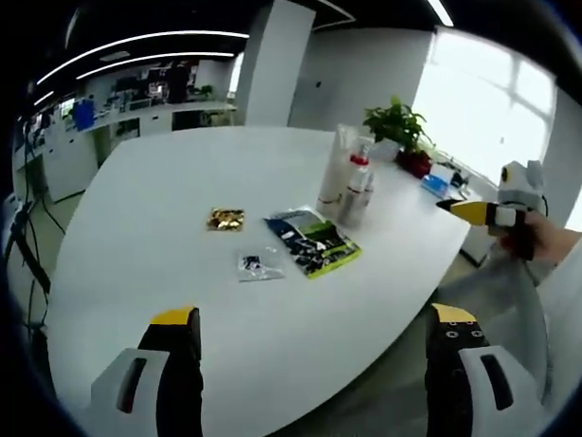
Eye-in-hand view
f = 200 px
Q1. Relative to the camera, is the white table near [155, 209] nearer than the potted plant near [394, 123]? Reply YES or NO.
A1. YES.

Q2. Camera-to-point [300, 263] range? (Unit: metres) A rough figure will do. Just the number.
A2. 0.29

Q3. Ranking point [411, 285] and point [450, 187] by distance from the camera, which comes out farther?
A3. point [450, 187]

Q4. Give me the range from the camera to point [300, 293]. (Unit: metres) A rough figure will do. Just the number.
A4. 0.25

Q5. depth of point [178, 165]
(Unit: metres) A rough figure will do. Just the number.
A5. 0.51

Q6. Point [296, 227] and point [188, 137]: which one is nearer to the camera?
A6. point [296, 227]

